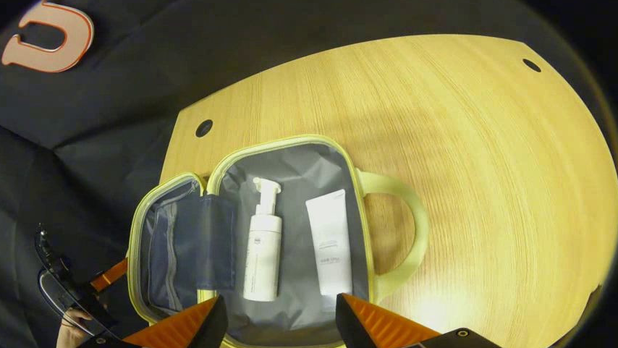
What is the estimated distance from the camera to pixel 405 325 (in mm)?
90

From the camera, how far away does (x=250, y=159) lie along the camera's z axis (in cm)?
33.5

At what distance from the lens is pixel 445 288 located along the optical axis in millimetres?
216

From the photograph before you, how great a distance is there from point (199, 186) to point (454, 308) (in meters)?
0.440

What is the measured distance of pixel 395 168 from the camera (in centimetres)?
31.3

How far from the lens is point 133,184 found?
1.521 feet

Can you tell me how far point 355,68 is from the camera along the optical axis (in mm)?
434

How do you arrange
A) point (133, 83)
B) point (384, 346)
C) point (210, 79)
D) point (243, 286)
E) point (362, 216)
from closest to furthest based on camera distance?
point (384, 346) < point (362, 216) < point (243, 286) < point (133, 83) < point (210, 79)

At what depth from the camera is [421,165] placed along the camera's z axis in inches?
11.89

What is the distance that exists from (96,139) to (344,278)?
59.9 cm

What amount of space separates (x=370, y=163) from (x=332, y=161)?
0.221 feet

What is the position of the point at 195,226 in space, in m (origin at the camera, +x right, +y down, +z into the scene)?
(-0.196, 0.101, 0.355)

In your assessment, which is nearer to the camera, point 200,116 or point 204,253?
point 204,253

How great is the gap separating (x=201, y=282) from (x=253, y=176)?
19.6cm

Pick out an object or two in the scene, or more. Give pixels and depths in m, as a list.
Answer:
- wooden table (462,151): 0.287 m
- white pump bottle (263,241): 0.278 m
- small suitcase (293,163): 0.326 m
- white tube (329,243): 0.259 m

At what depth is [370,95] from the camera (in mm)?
399

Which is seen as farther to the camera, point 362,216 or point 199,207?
point 199,207

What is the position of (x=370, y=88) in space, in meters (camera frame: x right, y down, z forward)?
(0.121, -0.185, 0.403)
